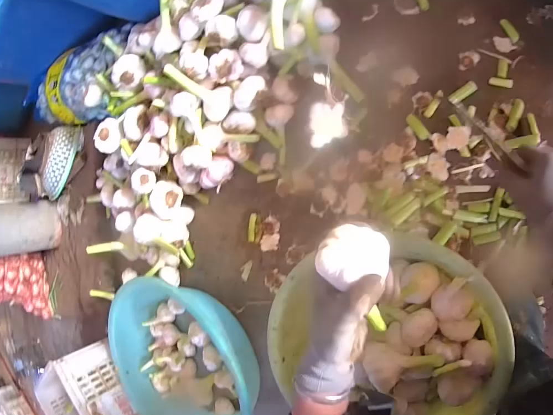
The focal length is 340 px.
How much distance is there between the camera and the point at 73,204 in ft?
3.114

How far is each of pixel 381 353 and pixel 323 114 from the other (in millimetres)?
304

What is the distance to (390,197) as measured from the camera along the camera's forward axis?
0.490m

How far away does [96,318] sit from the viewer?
0.896 metres

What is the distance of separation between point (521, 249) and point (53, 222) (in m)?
1.219

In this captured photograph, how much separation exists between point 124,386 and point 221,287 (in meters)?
0.379

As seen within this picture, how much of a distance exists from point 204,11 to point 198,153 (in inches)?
9.70

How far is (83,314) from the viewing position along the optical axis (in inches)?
37.39

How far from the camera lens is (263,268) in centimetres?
64.0

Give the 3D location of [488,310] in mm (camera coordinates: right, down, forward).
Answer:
(256, 124, 345)

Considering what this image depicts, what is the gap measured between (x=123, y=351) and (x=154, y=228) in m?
0.312

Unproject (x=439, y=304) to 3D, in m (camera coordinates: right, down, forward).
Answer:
(0.209, 0.124, 0.392)

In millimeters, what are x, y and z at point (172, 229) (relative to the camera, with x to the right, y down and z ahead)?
(-213, 39, 673)

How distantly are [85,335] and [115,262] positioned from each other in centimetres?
49.9

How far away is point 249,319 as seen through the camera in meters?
0.660

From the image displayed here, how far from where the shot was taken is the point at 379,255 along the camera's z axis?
10.38 inches

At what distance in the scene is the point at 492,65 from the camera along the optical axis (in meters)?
0.432

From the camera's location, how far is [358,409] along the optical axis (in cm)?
28.4
